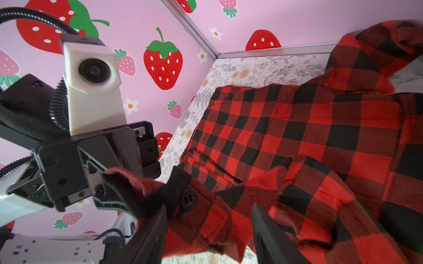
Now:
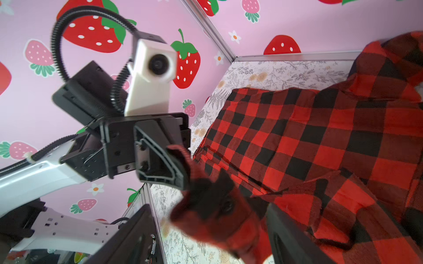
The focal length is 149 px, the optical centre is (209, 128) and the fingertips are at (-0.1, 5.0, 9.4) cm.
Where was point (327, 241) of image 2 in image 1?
[311, 241]
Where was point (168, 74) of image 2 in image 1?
[110, 82]
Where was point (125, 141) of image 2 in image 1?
[71, 165]
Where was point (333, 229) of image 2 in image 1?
[315, 229]
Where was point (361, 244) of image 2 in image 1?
[341, 243]
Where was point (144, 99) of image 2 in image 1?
[90, 114]
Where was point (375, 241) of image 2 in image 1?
[355, 238]
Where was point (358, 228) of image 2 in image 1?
[339, 226]
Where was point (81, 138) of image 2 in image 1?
[34, 161]
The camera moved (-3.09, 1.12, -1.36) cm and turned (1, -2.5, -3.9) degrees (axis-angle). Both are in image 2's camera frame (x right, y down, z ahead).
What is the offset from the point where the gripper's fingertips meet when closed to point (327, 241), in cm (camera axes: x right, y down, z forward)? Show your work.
Match in image 1: (311, 241)
Lens distortion: small
Corrected for the turn = (311, 241) rotated by (-1, 2.5, 3.9) degrees = (314, 256)
Shift in y = 256 − 241 = 15 px
Pixels from centre = 256 − 128 = 128 px
Depth = (focal length × move down − pixels from centre × move ahead) ÷ shift = (149 × 1.12 − 128 × (-1.36)) ÷ 15 = (166.88 − (-174.08)) ÷ 15 = 340.96 ÷ 15 = 22.7 cm
Right of the camera ≈ 18.2 cm
Down from the camera ≈ 16.2 cm
From the fingertips = (right, down, depth) − fingertips = (18.2, 16.2, 22.7) − (-0.1, 5.0, 9.4) = (18.3, 11.2, 13.3) cm
Would the fingertips close on that exact spot? no
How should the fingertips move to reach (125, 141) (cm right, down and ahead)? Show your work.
Match in image 1: (71, 165)
Lens distortion: small
Corrected for the turn = (71, 165) rotated by (-1, 2.5, 3.9) degrees = (80, 157)
Shift in x = 80 − 125 = -45 px
Pixels from centre = 80 − 209 = -129 px
Depth = (focal length × move right − pixels from centre × move ahead) ÷ shift = (149 × (-3.09) − (-129) × (-1.36)) ÷ (-45) = (-460.41 − 175.44) ÷ (-45) = -635.85 ÷ (-45) = 14.1 cm
Right of the camera = (x − centre x) × depth ÷ focal length = (125 − 209) × 14.1 ÷ 149 = -7.9 cm
Down from the camera = (y − centre y) × depth ÷ focal length = (141 − 128) × 14.1 ÷ 149 = 1.2 cm
From the fingertips = (right, down, depth) − fingertips = (-7.9, 1.2, 14.1) − (-0.1, 5.0, 9.4) = (-7.8, -3.8, 4.7) cm
Would the fingertips close on that exact spot? no
